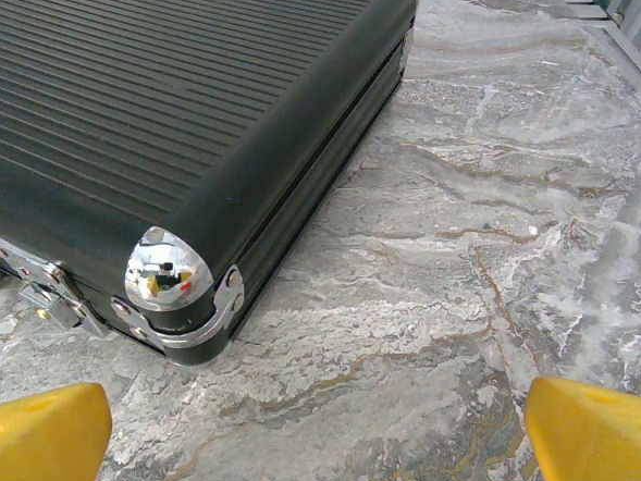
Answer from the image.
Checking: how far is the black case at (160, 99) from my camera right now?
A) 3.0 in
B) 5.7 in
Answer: B
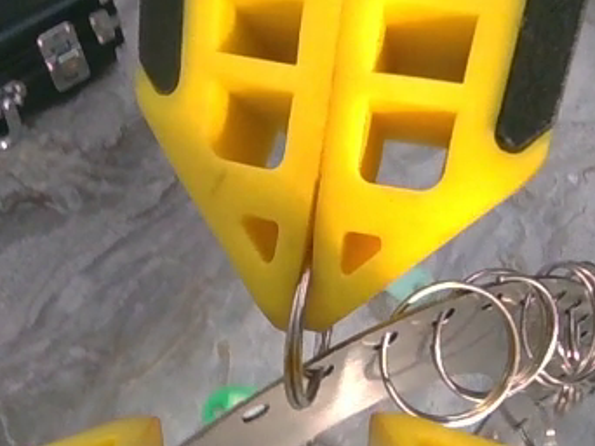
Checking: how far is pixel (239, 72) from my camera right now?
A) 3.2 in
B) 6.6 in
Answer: A
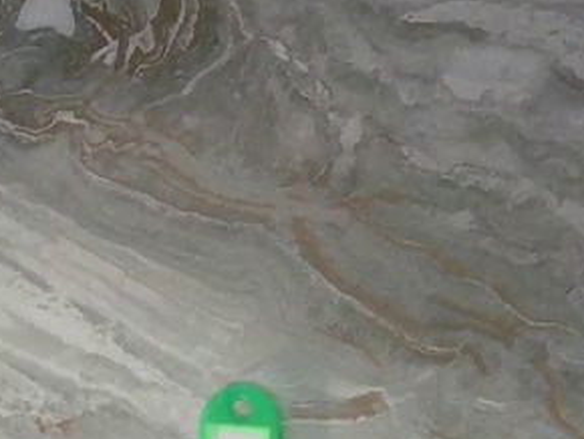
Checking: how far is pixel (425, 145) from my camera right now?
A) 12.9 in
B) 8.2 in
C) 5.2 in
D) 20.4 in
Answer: B
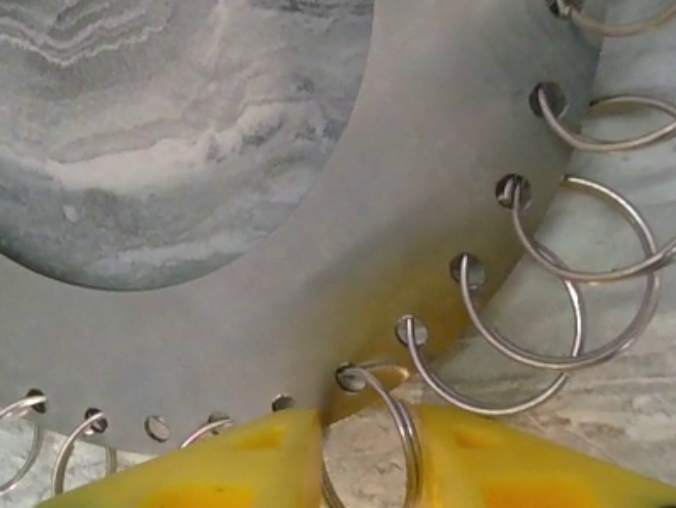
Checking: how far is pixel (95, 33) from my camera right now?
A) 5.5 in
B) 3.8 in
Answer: B
